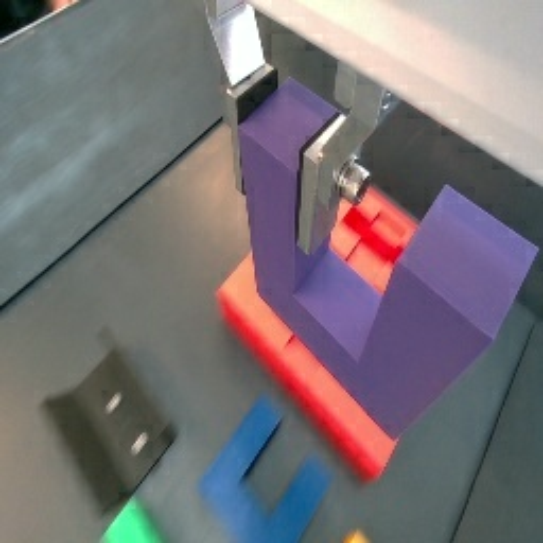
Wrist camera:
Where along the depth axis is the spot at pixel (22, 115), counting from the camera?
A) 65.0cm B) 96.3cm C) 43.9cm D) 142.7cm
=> C
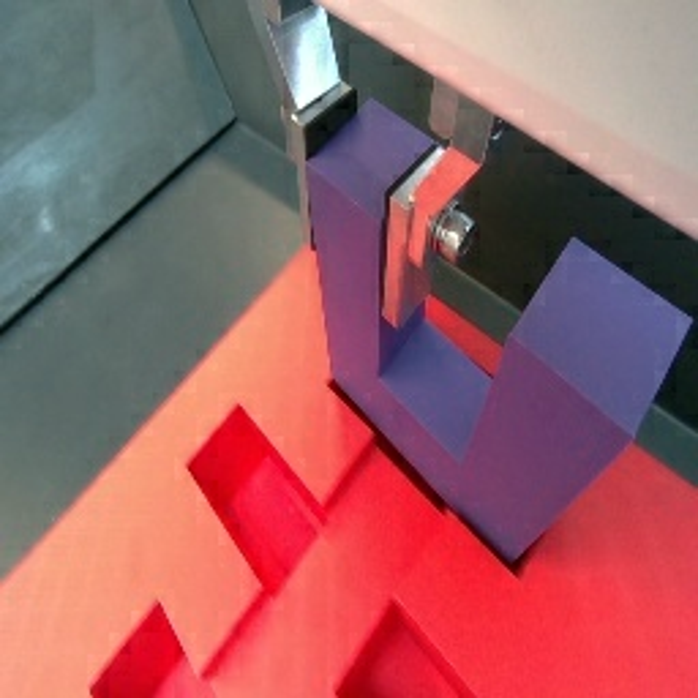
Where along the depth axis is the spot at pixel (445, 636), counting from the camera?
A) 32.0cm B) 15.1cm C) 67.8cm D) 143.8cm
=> B
